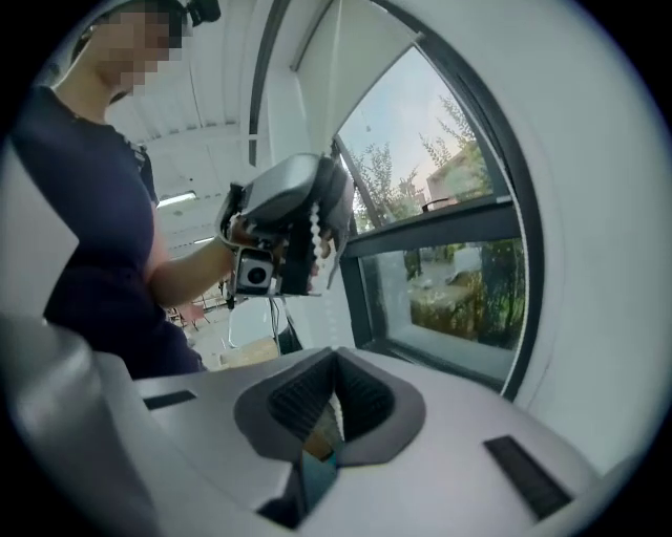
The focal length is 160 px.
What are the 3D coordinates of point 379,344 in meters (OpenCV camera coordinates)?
(0.244, 0.434, 0.856)

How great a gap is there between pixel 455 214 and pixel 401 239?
19.3cm

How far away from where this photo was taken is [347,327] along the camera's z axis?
840 mm

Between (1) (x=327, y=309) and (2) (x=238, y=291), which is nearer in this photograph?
(2) (x=238, y=291)

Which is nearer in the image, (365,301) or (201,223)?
(365,301)

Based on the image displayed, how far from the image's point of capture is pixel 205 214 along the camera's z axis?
3.16 m

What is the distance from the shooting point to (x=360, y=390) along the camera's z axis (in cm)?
7.6

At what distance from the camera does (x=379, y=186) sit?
2.417ft

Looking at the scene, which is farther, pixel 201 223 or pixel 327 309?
pixel 201 223

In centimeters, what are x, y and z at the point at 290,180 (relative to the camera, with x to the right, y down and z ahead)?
(-2.3, -4.3, 6.9)

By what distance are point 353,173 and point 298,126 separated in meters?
0.43

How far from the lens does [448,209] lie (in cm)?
32.3

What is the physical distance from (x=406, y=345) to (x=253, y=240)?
90.1 centimetres

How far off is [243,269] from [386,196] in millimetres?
780

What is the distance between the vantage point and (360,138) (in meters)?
0.66

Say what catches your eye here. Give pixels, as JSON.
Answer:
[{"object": "white blind", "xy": [363, 54]}]

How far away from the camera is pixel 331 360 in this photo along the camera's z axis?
0.10m

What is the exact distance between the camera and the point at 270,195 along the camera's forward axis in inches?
3.06
